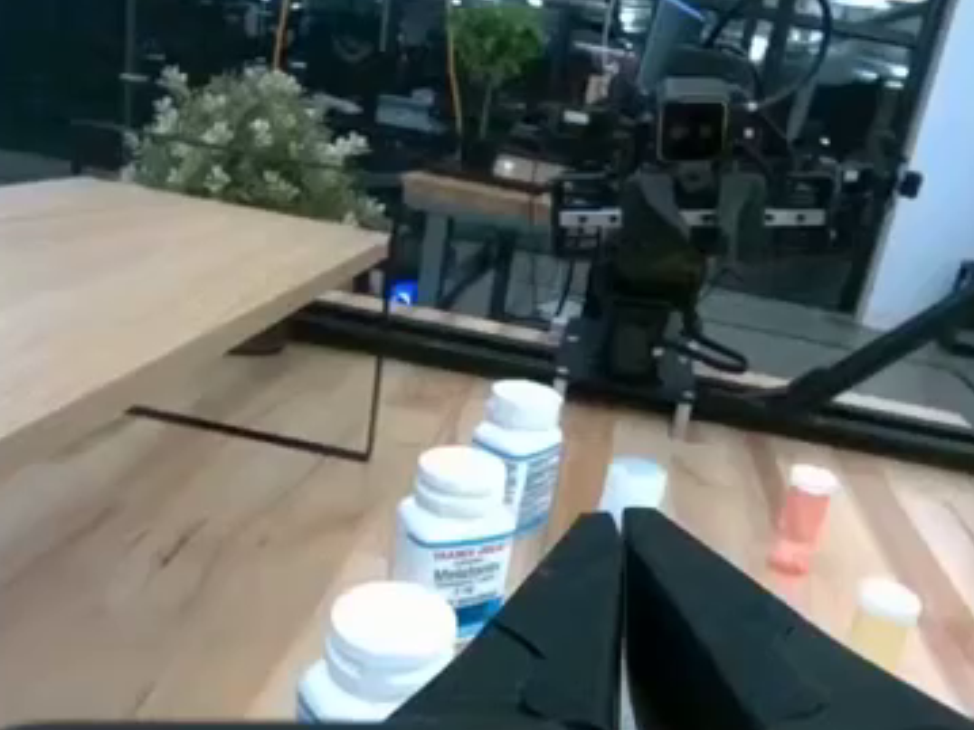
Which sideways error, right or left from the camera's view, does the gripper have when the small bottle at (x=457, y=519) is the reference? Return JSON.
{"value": "right"}

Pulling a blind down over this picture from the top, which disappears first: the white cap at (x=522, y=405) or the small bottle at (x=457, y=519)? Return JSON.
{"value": "the white cap"}

